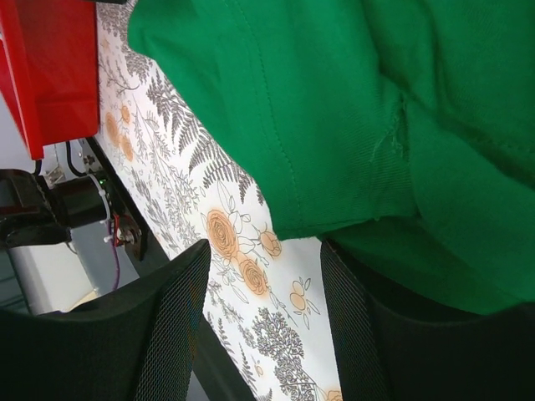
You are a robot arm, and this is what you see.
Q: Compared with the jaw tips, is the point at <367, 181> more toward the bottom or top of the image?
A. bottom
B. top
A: B
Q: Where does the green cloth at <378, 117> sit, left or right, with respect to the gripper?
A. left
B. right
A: B
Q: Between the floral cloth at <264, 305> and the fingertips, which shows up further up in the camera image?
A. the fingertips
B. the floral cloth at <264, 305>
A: A
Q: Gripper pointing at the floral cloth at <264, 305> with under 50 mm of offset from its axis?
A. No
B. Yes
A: A
